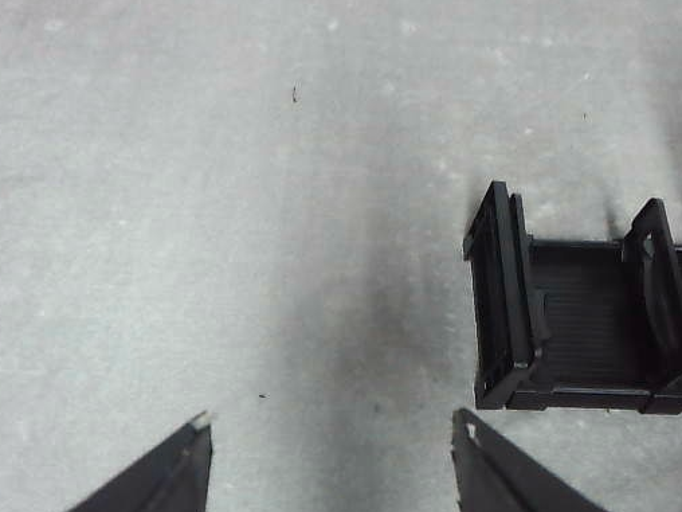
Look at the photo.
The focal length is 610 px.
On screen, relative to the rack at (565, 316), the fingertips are lower.
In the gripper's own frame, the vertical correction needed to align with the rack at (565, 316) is 9.2 cm down.
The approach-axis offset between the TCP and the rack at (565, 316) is 26.9 cm.
